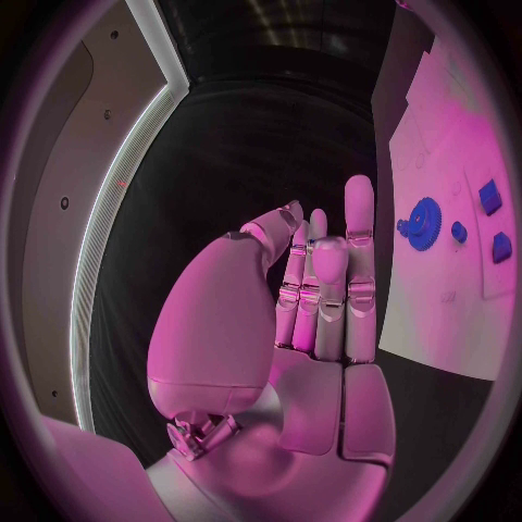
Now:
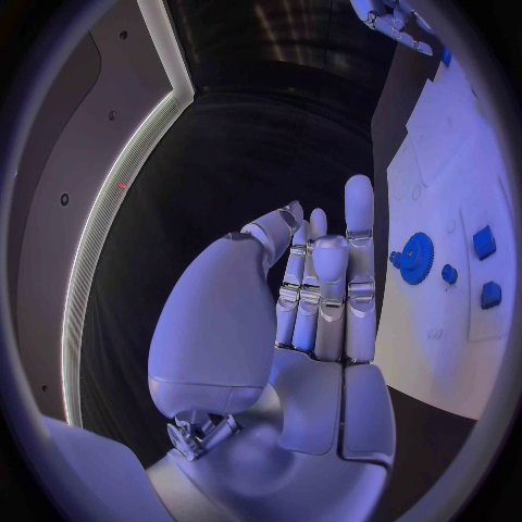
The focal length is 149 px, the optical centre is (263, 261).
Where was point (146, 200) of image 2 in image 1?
[146, 195]
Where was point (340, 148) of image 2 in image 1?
[341, 128]
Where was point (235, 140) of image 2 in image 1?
[233, 127]
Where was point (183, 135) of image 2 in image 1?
[180, 127]
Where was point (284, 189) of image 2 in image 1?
[285, 171]
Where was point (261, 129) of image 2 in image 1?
[259, 114]
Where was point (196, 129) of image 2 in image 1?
[193, 120]
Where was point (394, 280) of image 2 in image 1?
[402, 248]
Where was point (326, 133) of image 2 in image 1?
[326, 114]
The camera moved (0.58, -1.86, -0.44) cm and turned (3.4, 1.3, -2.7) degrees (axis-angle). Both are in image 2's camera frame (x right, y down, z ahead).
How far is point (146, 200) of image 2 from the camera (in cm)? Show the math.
Match in image 1: (146, 195)
Lens distortion: too large to triangulate
Estimated depth ≈ 80.7 cm
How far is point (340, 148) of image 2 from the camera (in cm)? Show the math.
Match in image 1: (341, 128)
Lens distortion: too large to triangulate
Estimated depth ≈ 67.6 cm
